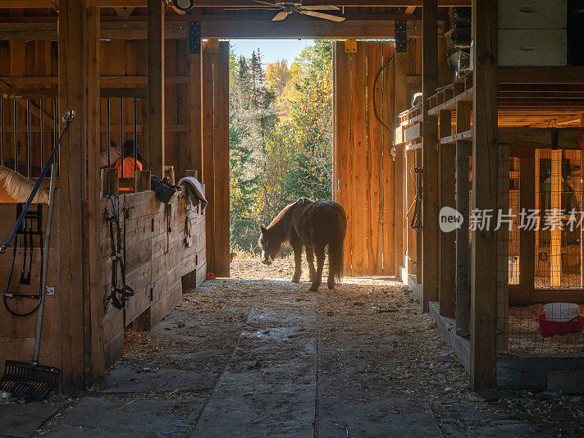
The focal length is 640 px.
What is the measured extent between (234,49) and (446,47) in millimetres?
20958

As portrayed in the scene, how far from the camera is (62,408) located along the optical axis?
12.9 ft

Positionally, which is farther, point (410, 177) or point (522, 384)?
point (410, 177)

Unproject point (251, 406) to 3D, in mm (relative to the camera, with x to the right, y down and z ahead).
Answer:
(-254, 1174, 4004)

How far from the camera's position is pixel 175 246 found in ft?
23.3

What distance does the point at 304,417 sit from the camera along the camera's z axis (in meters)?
3.77

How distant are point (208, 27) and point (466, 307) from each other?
5.83 meters

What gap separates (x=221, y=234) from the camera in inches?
374

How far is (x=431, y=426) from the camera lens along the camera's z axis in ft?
12.0

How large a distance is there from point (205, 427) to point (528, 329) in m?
3.48

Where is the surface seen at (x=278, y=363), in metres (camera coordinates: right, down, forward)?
(-0.11, 1.14, 5.04)

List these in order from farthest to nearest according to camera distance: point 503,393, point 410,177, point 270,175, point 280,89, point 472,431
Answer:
point 280,89 > point 270,175 > point 410,177 > point 503,393 > point 472,431

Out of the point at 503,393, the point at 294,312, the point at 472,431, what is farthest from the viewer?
the point at 294,312

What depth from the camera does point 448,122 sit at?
5.98 metres

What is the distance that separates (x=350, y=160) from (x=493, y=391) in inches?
233

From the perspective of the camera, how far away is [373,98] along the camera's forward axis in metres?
9.65

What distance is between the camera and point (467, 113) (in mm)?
5018

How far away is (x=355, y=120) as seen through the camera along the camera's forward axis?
973cm

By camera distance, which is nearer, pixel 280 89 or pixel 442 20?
pixel 442 20

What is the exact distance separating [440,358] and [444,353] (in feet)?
0.40

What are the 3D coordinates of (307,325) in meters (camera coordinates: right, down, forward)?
(0.15, 1.07, 6.43)

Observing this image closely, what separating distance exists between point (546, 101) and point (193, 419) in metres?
4.34

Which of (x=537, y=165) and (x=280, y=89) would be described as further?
(x=280, y=89)
